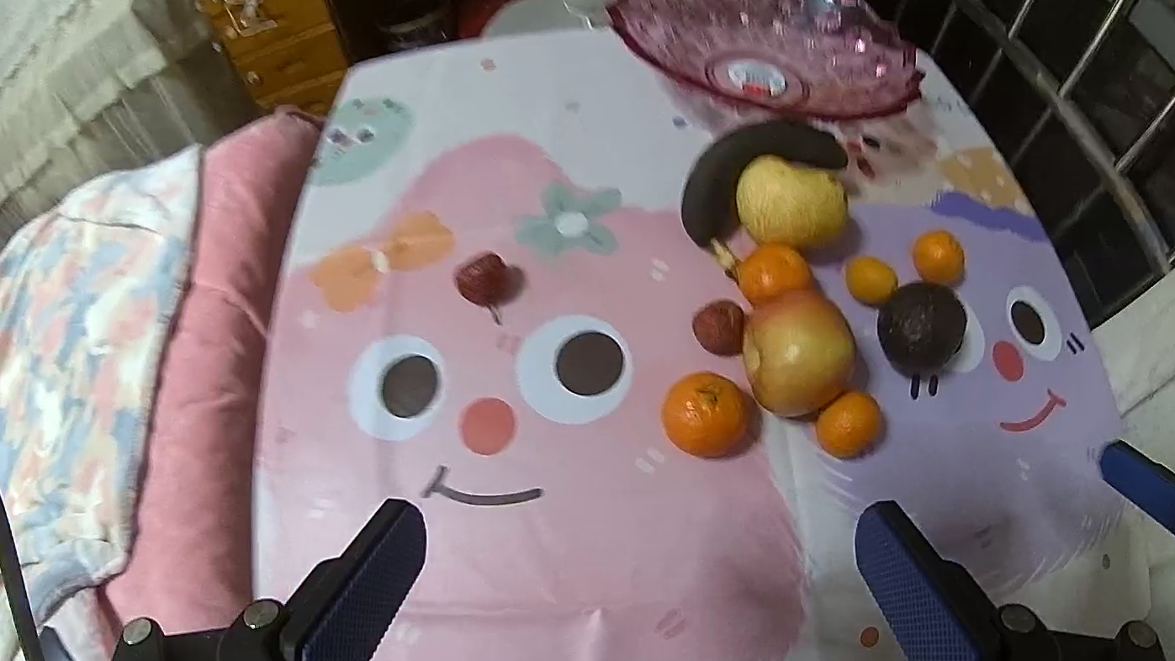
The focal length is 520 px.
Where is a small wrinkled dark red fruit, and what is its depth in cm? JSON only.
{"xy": [718, 328], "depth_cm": 29.3}
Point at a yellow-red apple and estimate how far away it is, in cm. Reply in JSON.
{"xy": [798, 353], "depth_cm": 25.1}
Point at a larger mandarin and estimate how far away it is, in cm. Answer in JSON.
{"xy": [706, 416], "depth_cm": 26.2}
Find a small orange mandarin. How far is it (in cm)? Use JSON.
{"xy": [773, 273], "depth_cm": 29.8}
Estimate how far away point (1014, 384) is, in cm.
31.1
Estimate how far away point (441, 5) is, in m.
1.209
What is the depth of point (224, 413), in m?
0.433
